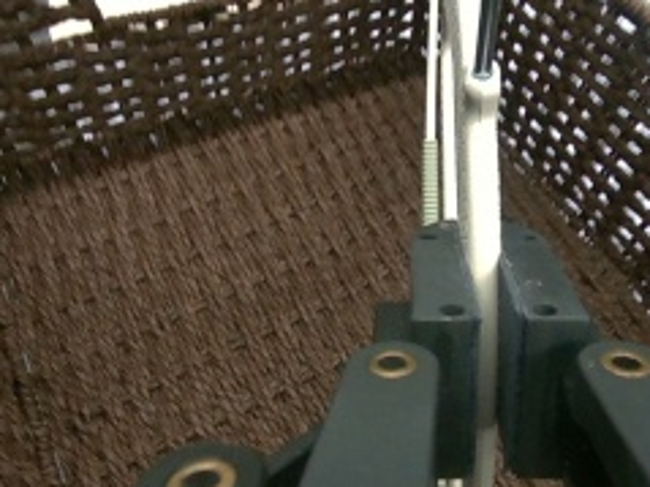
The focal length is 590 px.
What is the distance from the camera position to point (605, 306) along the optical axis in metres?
0.255

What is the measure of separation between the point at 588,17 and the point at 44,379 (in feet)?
0.858

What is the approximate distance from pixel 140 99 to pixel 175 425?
15.9 centimetres

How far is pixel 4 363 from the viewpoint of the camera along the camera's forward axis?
243mm

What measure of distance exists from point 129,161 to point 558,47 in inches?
8.42

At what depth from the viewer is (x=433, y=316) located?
0.078m

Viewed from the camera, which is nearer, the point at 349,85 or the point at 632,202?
the point at 632,202

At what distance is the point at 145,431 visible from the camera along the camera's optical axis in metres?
0.234

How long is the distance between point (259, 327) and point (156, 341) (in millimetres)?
41

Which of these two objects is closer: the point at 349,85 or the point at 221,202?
the point at 221,202

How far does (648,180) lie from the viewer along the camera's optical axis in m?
0.231

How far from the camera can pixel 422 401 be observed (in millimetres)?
64

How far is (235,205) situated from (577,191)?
0.167 m

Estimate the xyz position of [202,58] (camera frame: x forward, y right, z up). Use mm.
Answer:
(302, -59, 91)

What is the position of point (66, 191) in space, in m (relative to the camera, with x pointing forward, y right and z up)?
(0.298, -0.118, 0.024)

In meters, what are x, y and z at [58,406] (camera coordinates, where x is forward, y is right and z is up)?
(0.241, -0.098, -0.061)

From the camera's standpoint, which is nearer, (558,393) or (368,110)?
(558,393)

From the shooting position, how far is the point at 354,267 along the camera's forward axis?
10.76 inches

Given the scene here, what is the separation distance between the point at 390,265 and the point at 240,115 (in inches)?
4.79

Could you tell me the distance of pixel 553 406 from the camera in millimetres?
76

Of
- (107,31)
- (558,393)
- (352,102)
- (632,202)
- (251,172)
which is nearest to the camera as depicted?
(558,393)

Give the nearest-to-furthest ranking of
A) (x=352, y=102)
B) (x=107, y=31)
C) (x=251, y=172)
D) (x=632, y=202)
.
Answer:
(x=632, y=202)
(x=107, y=31)
(x=251, y=172)
(x=352, y=102)

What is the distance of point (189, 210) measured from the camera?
11.52 inches
